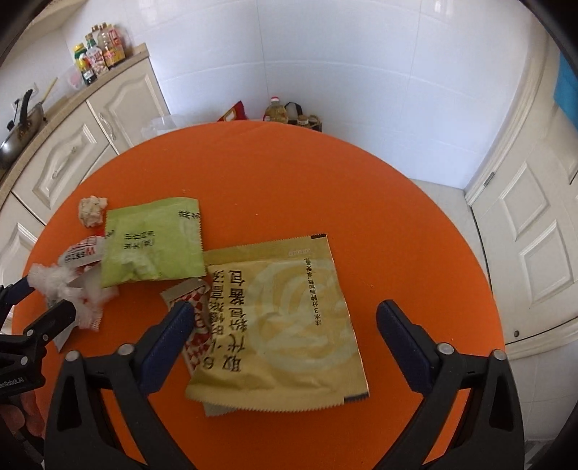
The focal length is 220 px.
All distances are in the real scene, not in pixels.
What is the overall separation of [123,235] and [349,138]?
1099mm

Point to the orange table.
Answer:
(289, 174)

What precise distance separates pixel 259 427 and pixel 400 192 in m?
0.199

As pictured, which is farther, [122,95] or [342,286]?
[122,95]

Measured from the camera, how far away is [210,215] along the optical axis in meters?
0.167

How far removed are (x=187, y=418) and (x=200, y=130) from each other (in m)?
0.279

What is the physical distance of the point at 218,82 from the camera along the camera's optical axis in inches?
31.98

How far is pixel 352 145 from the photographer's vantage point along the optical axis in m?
0.197

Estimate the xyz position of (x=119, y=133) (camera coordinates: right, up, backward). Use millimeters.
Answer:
(-685, 439, -662)

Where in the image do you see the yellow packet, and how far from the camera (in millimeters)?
[289,325], 107 millimeters

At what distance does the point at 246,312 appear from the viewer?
0.112 m

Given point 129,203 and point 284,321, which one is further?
point 129,203

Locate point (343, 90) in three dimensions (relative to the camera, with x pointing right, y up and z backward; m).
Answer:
(0.255, 0.640, -0.785)

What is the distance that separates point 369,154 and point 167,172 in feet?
0.654

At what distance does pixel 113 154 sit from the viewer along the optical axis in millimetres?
666

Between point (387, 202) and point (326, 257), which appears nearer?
point (326, 257)

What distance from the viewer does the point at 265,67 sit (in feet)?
2.426

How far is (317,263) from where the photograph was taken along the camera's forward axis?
136 millimetres

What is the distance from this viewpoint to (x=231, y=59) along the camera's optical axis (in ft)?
2.315
